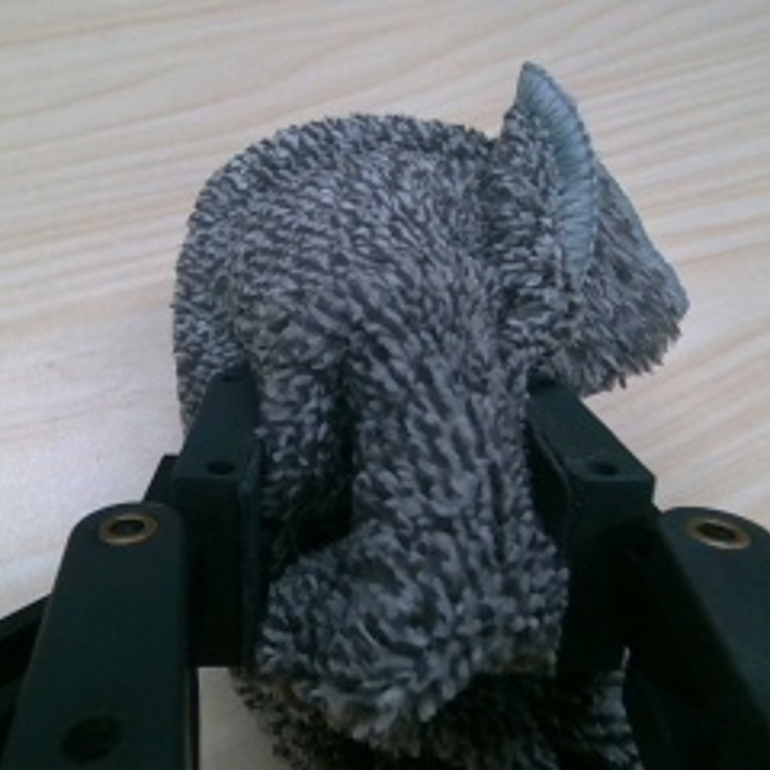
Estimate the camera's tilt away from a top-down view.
About 33°.
